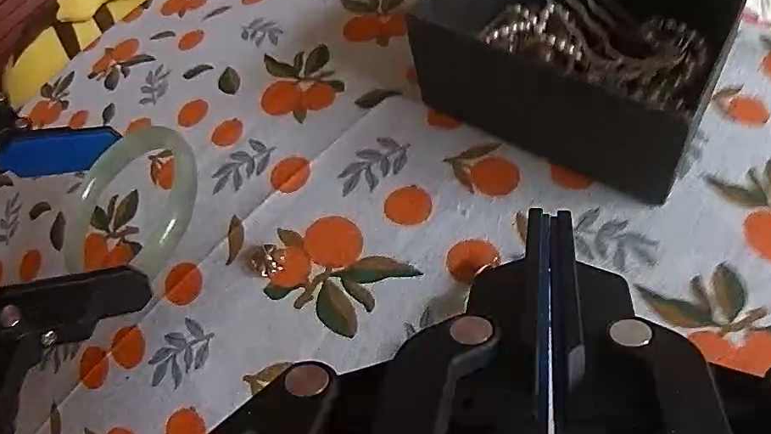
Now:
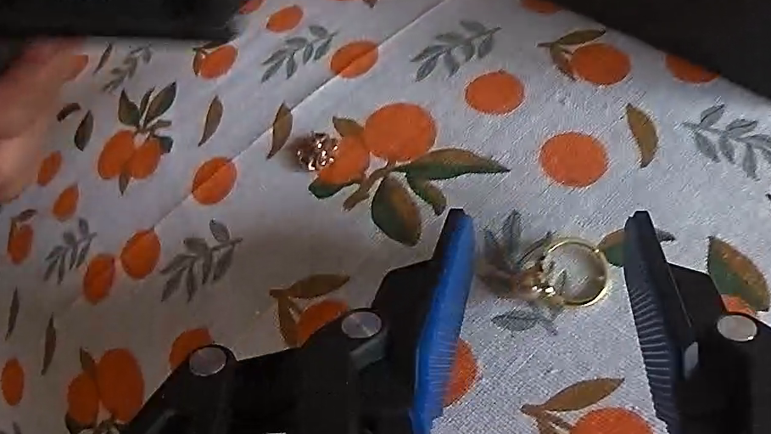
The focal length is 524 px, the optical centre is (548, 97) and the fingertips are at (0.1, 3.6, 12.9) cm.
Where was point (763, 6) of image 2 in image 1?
[626, 132]
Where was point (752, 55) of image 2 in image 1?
[622, 166]
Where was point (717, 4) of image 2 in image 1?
[588, 131]
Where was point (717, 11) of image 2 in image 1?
[588, 136]
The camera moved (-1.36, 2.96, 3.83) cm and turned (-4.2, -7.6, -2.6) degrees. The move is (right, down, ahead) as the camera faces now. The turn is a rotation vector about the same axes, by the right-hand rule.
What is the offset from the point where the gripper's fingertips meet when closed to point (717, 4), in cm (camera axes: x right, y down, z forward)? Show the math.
Match in image 1: (588, 131)
Lens distortion: small
With the camera's turn undone = (588, 131) rotated by (4.2, 7.6, 2.6) degrees = (658, 96)
Parallax in y = 96 - 4 = 92 px
Pixels from centre = 96 - 97 = -1 px
Depth = (focal length * move down - pixels from centre * move ahead) / parallax = (524 * 2.96 - (-1) * 3.83) / 92 = (1551.04 - (-3.83)) / 92 = 1554.87 / 92 = 16.9 cm
Right of the camera ≈ 5.7 cm
Down from the camera ≈ -3.1 cm
From the fingertips = (right, down, depth) - fingertips = (5.7, -3.1, 16.9) - (0.1, 3.6, 12.9) = (5.6, -6.7, 4.0) cm
Between the fingers? no
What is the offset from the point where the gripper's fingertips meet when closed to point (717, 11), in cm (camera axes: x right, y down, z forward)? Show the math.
Match in image 1: (588, 136)
Lens distortion: small
With the camera's turn undone = (588, 136) rotated by (4.2, 7.6, 2.6) degrees = (658, 101)
Parallax in y = 101 - 11 = 90 px
Pixels from centre = 101 - 97 = 4 px
Depth = (focal length * move down - pixels from centre * move ahead) / parallax = (524 * 2.96 - 4 * 3.83) / 90 = (1551.04 - 15.32) / 90 = 1535.72 / 90 = 17.1 cm
Right of the camera ≈ 5.7 cm
Down from the camera ≈ -2.9 cm
From the fingertips = (right, down, depth) - fingertips = (5.7, -2.9, 17.1) - (0.1, 3.6, 12.9) = (5.6, -6.5, 4.2) cm
Between the fingers? no
